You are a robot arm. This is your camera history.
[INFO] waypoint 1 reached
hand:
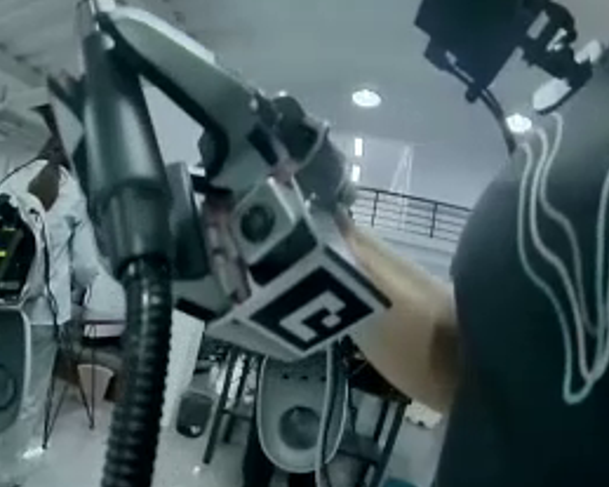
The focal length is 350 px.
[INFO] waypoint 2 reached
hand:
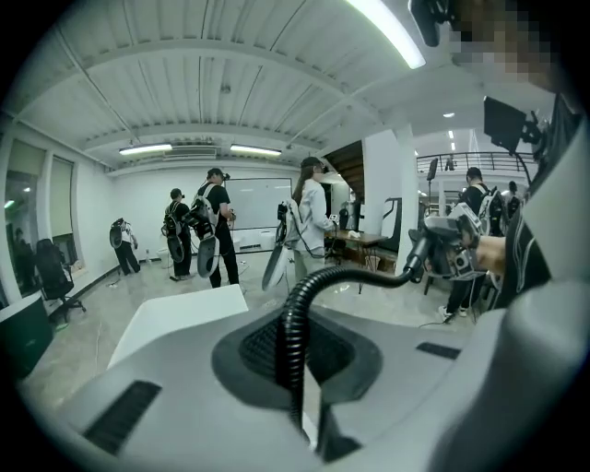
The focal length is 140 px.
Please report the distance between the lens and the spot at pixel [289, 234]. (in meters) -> 1.08m.
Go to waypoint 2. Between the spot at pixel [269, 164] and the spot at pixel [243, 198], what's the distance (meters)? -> 2.07m.
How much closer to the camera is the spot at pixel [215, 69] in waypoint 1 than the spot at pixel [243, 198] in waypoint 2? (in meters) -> 2.04m.
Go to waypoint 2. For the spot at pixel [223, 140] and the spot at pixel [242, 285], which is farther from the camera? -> The spot at pixel [223, 140].
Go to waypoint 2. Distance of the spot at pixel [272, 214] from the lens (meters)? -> 2.34m.
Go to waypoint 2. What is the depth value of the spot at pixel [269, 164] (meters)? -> 3.68m.
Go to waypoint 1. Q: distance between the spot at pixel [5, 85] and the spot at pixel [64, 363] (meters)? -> 2.86m.
